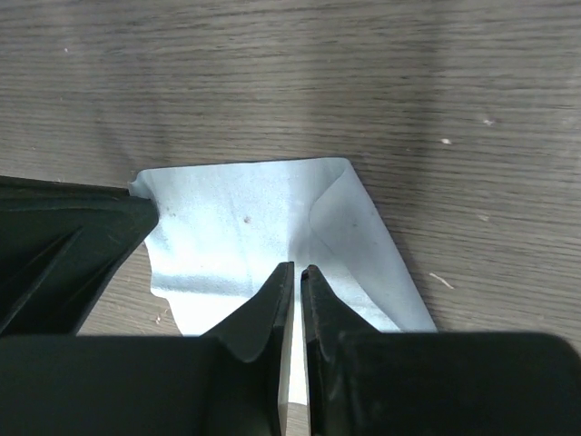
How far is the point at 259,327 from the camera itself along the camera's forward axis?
84mm

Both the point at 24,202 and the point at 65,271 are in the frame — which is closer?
the point at 24,202

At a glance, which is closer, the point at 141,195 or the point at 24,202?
the point at 24,202

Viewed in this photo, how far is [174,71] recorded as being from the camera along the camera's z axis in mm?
133

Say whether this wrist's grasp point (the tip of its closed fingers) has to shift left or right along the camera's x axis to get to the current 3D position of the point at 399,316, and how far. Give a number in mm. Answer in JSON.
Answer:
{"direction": "right", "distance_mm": 39}

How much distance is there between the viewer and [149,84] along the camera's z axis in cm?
14.0

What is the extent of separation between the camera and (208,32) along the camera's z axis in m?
0.122

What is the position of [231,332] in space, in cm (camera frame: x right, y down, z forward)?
(-1.2, 2.4, 8.1)

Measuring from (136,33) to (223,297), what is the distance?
0.110 metres

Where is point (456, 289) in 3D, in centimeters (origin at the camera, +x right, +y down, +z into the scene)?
(5.8, 2.5, 13.5)

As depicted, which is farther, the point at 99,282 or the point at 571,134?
the point at 99,282

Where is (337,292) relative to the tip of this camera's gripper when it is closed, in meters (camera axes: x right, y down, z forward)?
(0.016, 0.009, 0.003)

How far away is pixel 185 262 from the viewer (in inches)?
6.96

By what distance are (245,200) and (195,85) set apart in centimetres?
4.4

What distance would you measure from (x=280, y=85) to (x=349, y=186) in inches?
1.52

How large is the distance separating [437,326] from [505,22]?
103 millimetres

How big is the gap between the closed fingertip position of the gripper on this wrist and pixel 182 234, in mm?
54

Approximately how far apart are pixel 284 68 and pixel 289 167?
0.032 metres

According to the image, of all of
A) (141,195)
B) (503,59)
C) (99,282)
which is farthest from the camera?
(141,195)

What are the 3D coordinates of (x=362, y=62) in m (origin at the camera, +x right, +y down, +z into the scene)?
(0.020, -0.044, 0.110)

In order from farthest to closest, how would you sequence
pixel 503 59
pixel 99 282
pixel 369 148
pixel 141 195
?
pixel 141 195, pixel 99 282, pixel 369 148, pixel 503 59

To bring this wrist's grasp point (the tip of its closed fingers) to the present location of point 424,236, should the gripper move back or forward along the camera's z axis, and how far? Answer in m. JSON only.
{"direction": "back", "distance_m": 0.019}

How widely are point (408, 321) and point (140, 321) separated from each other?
15.0 cm

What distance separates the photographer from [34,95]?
0.534 ft

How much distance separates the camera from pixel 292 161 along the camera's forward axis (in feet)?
0.439

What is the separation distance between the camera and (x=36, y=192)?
12.0cm

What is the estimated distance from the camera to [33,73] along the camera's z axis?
157 mm
